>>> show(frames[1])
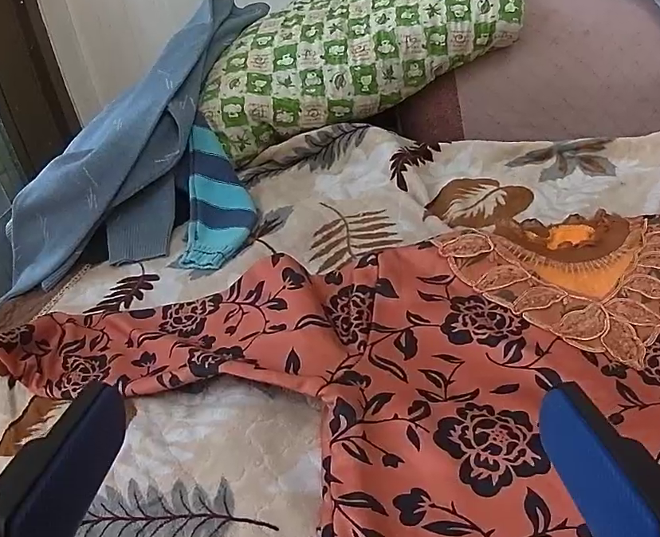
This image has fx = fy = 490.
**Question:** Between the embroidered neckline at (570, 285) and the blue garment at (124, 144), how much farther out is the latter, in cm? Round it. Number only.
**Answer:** 17

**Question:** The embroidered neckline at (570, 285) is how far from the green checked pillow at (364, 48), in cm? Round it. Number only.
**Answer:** 44

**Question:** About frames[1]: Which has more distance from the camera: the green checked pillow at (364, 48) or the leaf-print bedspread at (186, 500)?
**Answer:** green checked pillow

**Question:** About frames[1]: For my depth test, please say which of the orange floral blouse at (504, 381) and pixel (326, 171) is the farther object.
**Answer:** pixel (326, 171)

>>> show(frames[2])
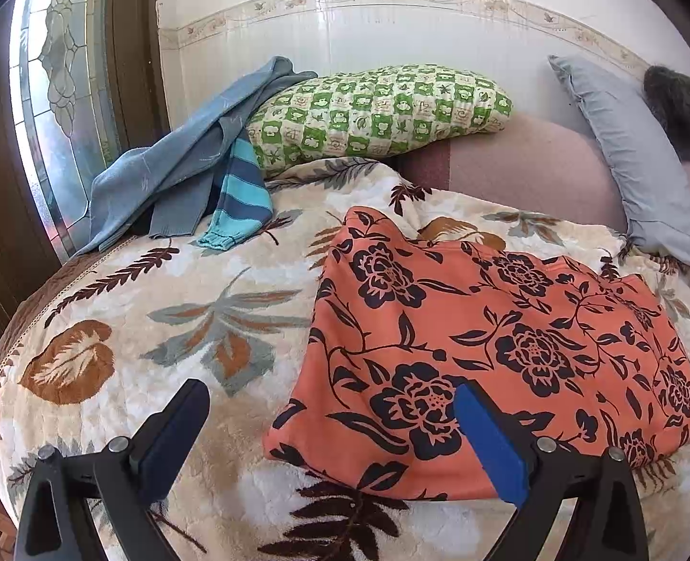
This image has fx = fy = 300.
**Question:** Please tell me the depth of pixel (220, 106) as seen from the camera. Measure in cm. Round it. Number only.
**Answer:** 43

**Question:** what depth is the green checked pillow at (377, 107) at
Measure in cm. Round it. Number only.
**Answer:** 46

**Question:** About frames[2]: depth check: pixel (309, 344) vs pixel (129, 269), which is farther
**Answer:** pixel (129, 269)

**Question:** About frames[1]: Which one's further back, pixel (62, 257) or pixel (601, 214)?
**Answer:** pixel (62, 257)

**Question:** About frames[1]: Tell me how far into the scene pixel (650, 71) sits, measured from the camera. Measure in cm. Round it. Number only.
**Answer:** 63

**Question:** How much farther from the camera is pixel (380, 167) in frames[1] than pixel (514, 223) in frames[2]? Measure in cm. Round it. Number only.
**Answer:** 20

